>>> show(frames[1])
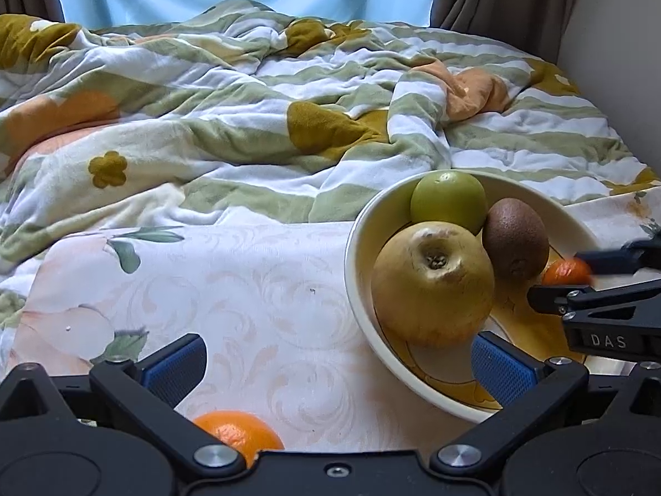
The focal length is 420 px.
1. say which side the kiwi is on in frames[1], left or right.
right
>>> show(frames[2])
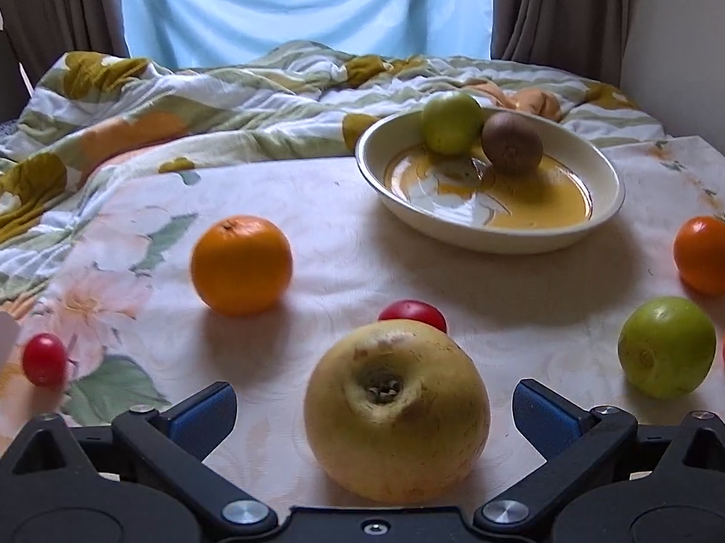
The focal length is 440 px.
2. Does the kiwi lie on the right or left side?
right
